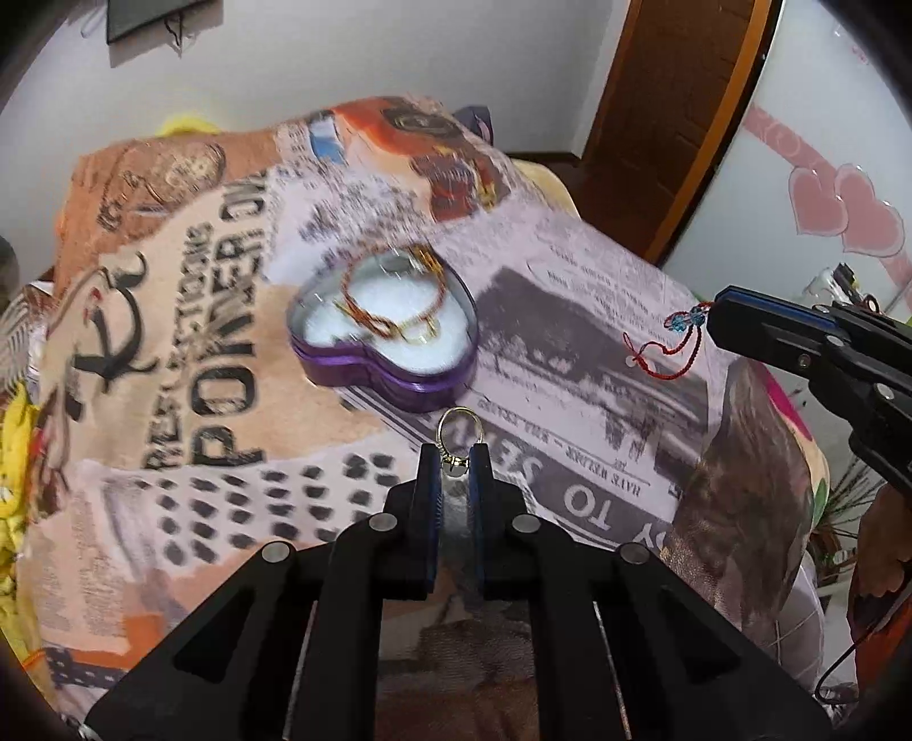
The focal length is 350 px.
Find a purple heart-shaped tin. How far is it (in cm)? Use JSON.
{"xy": [394, 377], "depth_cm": 16.2}
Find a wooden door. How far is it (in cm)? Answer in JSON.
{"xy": [673, 114], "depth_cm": 115.7}
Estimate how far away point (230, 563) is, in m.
0.102
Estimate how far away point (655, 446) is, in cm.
16.6
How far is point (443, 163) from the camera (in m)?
0.420
